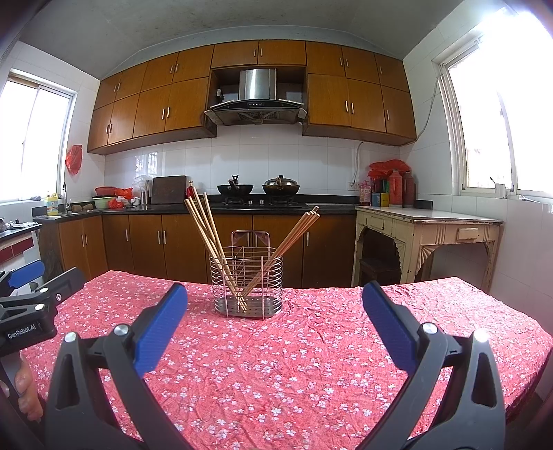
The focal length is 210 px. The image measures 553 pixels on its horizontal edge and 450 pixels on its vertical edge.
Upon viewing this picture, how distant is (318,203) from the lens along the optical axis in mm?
2026

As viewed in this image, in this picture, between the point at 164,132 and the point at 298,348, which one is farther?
the point at 164,132

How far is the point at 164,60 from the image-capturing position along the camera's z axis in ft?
4.863

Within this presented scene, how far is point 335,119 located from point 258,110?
25.93 inches

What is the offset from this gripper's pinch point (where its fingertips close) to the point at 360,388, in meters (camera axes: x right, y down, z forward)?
(0.113, 0.182, 0.078)

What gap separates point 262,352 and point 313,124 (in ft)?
5.629

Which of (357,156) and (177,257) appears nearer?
(177,257)

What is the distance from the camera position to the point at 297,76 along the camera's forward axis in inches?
68.00

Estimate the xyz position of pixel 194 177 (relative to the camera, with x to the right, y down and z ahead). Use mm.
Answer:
(-839, -501, 2033)

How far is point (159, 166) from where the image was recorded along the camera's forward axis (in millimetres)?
2020

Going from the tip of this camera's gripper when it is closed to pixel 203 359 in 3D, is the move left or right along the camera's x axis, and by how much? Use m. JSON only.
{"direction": "left", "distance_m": 0.113}

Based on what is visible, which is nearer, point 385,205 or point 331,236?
point 331,236

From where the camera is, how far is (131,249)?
5.129ft

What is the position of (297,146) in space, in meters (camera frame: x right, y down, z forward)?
(0.217, -0.777, 1.991)

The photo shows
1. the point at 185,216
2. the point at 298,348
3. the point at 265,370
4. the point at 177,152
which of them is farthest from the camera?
the point at 177,152

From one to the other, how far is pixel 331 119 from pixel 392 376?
1.800 meters

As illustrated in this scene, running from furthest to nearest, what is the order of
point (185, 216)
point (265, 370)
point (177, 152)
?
point (177, 152) > point (185, 216) > point (265, 370)

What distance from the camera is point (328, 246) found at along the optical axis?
5.097 ft

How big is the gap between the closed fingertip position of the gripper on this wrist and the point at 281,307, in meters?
0.348

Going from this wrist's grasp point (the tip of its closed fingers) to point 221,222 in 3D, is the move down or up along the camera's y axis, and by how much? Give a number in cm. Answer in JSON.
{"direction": "up", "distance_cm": 6.5}

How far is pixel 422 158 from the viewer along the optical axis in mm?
1574

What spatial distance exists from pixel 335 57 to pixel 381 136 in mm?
903

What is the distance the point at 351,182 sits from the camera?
2034 mm

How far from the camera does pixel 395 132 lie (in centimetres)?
160.4

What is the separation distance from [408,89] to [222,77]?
190.0 cm

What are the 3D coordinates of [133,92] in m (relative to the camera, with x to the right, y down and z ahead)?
(-1.511, -1.415, 1.534)

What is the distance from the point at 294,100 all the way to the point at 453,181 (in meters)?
1.687
